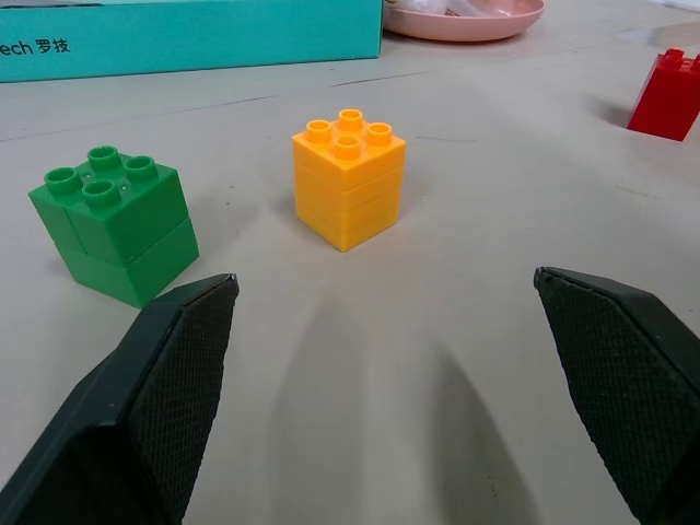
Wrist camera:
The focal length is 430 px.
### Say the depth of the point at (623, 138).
26 centimetres

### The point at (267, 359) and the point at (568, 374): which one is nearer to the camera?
the point at (568, 374)

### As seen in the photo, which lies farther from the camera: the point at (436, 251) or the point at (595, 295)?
the point at (436, 251)

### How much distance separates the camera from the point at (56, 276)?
16 centimetres

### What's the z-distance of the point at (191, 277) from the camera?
16 centimetres

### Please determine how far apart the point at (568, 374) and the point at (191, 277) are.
12 centimetres

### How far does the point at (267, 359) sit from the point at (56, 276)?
9 centimetres

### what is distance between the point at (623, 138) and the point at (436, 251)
17 centimetres

